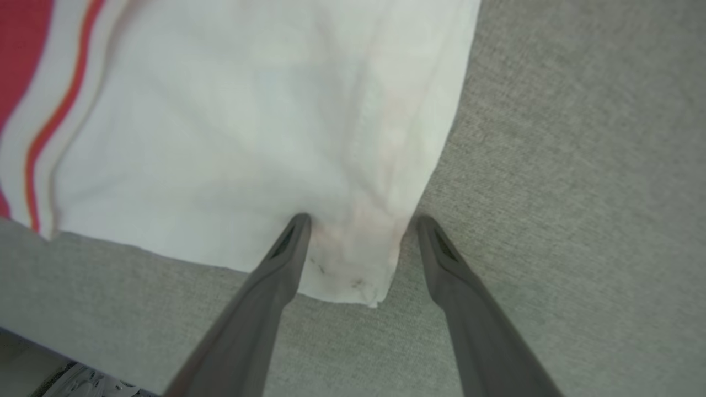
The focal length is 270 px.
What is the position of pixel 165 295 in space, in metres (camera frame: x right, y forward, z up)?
(-0.078, 0.111, -0.041)

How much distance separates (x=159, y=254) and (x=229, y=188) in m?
0.042

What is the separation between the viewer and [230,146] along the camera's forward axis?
0.088 meters

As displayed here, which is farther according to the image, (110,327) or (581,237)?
(110,327)

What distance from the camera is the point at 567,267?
102mm

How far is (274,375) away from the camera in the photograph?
124 millimetres

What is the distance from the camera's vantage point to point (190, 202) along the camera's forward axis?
96 mm

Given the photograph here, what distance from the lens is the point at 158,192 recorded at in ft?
0.309

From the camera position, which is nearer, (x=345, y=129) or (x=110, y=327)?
(x=345, y=129)

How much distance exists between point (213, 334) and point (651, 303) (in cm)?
16.8

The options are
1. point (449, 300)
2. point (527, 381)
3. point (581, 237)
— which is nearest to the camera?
point (527, 381)

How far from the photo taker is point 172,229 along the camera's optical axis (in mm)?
100

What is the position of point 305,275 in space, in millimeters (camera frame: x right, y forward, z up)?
(-18, 107, -30)

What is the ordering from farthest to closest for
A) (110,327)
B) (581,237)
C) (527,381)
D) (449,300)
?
(110,327)
(581,237)
(449,300)
(527,381)

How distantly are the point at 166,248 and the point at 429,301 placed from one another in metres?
0.105

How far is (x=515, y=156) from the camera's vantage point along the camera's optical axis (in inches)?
3.53

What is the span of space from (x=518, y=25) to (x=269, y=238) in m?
0.107

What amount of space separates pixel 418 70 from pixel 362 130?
0.079 feet

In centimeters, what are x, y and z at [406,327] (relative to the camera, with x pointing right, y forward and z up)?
(2.3, 11.3, -5.4)

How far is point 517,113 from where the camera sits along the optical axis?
0.085 meters

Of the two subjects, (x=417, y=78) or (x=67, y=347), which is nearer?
(x=417, y=78)

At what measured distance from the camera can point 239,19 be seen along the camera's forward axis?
75 millimetres
